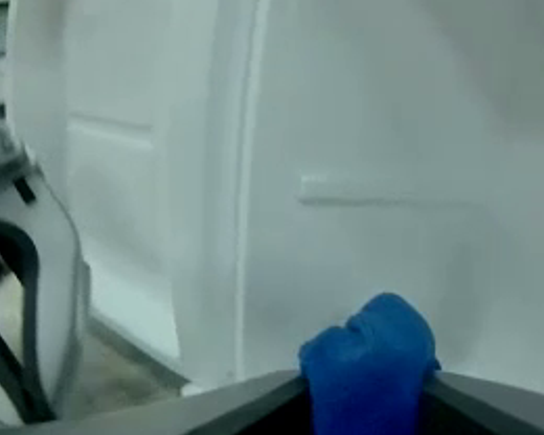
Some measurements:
(1) Looking at this photo, is the spot at [199, 348] or the spot at [363, 281] farther from where the picture was taken?
Solution: The spot at [199, 348] lies farther out.
(2) The spot at [95, 237] is how far from the camera in m?
Solution: 0.327 m.
(3) How far from the camera would you say the spot at [319, 369] is in m?
Solution: 0.095 m, roughly.
(4) How far back from the lens is the spot at [164, 30] in m?
Solution: Somewhere near 0.195 m.
(5) How far is the spot at [356, 237] to the spot at [95, 237] in m?
Solution: 0.278 m or so.
(6) Calculate the distance from the spot at [199, 348] to the spot at [319, 369]. Answer in m.
Solution: I get 0.146 m.
(7) I need to know: is the spot at [356, 237] over 0.07 m from the camera? Write 1 for yes and 0 for no.
Solution: 1
